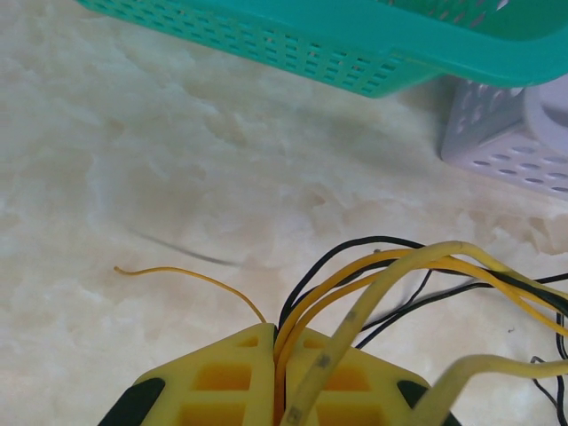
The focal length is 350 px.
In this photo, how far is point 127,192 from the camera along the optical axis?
0.195 m

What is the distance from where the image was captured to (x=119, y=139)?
19.8 centimetres

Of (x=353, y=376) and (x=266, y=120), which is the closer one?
(x=353, y=376)

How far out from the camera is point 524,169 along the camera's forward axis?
0.560 ft

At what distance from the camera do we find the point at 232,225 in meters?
0.196

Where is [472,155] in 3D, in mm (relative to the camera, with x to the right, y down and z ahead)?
(98, -30, 175)

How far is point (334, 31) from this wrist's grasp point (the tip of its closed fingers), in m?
0.088

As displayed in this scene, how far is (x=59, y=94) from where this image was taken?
199 millimetres

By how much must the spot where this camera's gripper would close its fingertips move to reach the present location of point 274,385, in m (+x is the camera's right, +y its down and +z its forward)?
(-0.001, -0.001, -0.027)

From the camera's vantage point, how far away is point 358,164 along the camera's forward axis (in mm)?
202

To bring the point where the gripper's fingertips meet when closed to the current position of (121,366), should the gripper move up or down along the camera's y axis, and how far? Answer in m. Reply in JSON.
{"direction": "down", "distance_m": 0.046}

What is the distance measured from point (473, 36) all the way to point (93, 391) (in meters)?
0.228

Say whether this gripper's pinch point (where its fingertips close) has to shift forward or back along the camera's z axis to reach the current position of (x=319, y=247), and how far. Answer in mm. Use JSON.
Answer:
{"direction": "forward", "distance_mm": 103}

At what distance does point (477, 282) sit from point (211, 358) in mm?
179

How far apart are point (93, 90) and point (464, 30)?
19.1cm

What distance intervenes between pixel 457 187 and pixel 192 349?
17.6 cm

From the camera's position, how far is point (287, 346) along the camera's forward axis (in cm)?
7.6

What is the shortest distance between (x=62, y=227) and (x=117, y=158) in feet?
0.160

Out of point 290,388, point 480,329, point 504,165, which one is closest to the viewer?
point 290,388

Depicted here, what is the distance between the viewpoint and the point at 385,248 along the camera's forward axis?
19.8cm

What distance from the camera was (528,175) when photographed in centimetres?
17.7

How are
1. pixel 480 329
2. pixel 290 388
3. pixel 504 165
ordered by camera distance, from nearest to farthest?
pixel 290 388 < pixel 504 165 < pixel 480 329

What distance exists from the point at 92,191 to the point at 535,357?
26.7cm

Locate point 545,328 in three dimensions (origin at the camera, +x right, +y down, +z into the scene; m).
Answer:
(0.153, 0.065, 0.197)

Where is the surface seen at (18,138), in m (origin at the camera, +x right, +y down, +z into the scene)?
(-0.147, -0.044, 0.196)

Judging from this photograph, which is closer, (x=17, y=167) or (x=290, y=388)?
(x=290, y=388)

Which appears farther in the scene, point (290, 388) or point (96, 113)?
point (96, 113)
